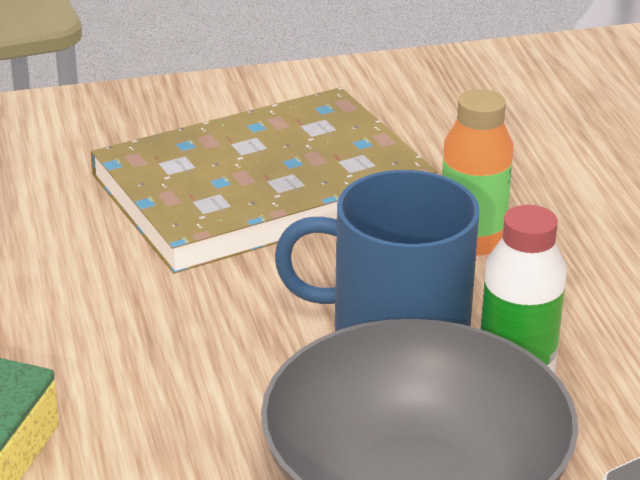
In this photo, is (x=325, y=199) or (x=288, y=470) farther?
(x=325, y=199)

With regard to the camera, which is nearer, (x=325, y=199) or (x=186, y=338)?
(x=186, y=338)

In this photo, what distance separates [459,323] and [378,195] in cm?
9.3

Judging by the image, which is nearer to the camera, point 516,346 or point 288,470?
point 288,470

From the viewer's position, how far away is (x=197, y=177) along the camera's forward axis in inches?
44.37

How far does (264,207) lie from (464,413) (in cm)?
23.0

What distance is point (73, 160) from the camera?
1.183 meters

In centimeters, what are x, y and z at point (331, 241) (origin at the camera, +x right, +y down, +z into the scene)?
(0.8, 0.1, 110.1)

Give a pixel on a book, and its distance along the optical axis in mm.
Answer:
(246, 175), 1130 mm

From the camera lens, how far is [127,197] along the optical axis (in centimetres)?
111.6

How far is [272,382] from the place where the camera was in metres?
0.902

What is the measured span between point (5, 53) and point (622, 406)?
152.1 cm

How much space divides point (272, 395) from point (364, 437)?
6.6 centimetres

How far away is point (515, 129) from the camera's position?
122.6 cm

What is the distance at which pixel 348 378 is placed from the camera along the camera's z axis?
0.944 m

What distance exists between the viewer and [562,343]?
1.012 meters

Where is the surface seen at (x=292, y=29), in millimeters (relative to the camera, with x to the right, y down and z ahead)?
(-56, -425, 3358)

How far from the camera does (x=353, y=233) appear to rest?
954 millimetres
